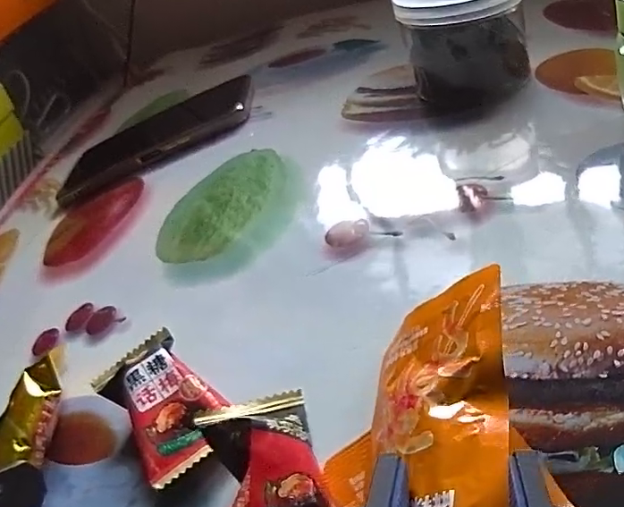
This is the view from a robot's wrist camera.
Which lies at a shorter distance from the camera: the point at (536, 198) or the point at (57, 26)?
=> point at (536, 198)
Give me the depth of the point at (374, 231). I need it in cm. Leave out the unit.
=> 22.7
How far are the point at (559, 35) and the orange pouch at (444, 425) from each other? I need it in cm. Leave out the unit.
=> 30.0
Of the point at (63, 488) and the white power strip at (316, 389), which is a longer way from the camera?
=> not visible
